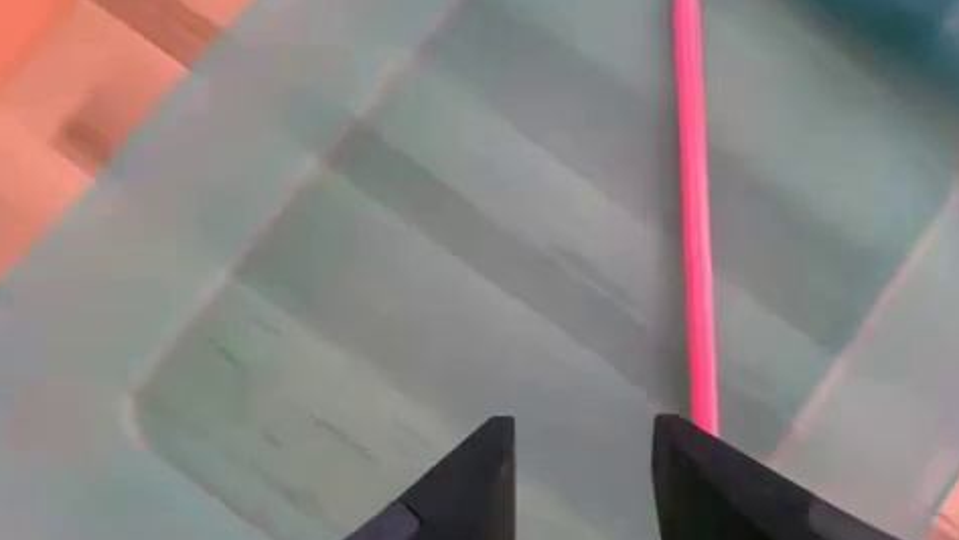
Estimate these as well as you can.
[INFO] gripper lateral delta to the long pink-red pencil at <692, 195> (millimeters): right 41
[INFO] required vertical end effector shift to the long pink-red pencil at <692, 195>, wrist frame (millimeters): up 22
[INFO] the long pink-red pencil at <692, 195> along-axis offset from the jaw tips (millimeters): 117
